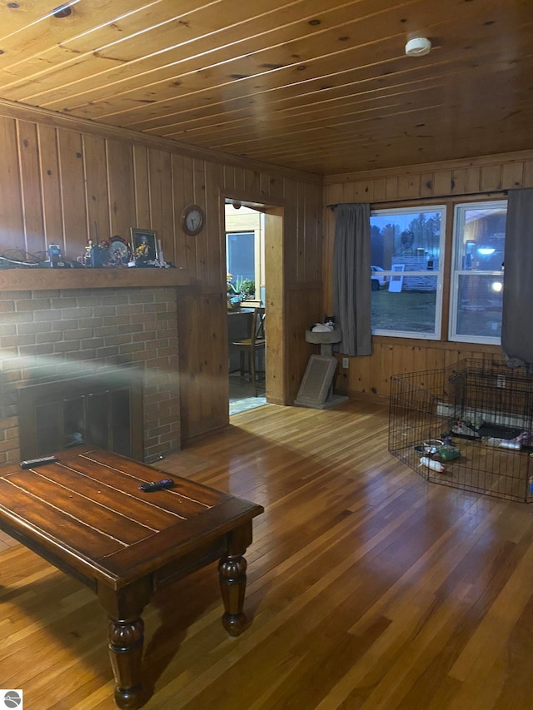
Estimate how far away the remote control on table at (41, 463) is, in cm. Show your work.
Opposite edges: (20, 466), (58, 458)
Actual span ≈ 17.8 cm
Apparent span = √((58 - 20)² + (466 - 458)²) = 39 px
Focal length ≈ 540 px
Distance = focal length · actual span / apparent span = 540 · 17.8 / 39 = 246.5 cm
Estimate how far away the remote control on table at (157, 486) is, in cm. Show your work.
Opposite edges: (139, 489), (174, 483)
Actual span ≈ 14.7 cm
Apparent span = √((174 - 139)² + (489 - 483)²) = 36 px
Distance = focal length · actual span / apparent span = 540 · 14.7 / 36 = 220.5 cm
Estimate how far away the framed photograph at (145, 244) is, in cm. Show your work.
Opposite edges: (142, 229), (142, 264)
Actual span ≈ 24.7 cm
Apparent span = 264 - 229 = 35 px
Distance = focal length · actual span / apparent span = 540 · 24.7 / 35 = 381.1 cm
